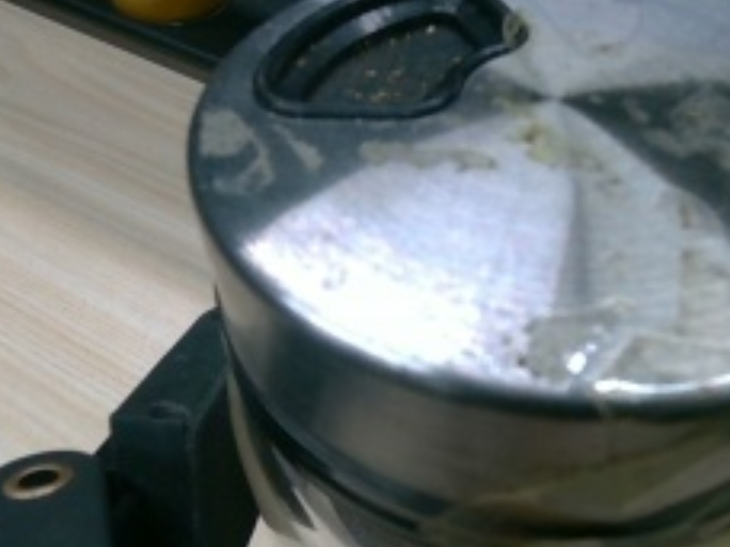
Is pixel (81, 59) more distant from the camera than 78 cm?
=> no
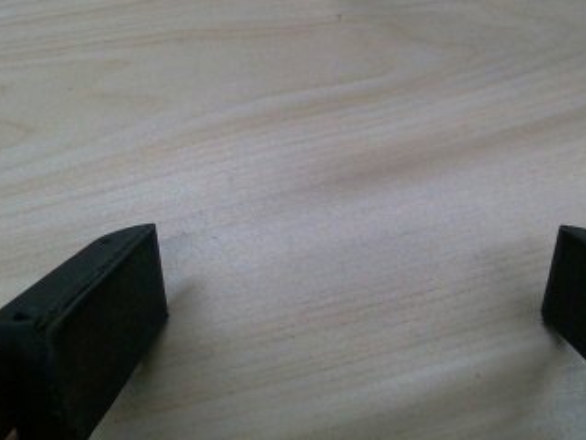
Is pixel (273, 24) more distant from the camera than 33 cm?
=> no
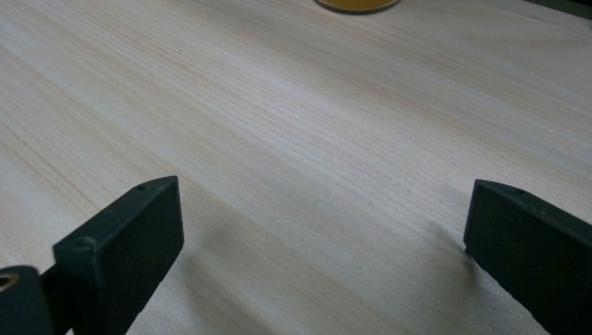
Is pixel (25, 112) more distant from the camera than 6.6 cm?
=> yes
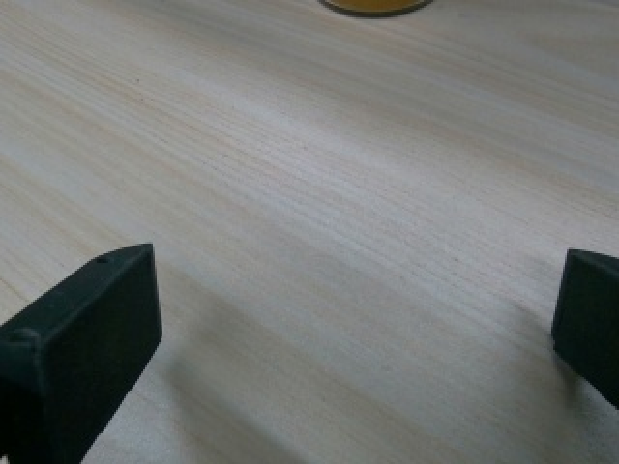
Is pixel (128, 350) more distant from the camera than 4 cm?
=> yes
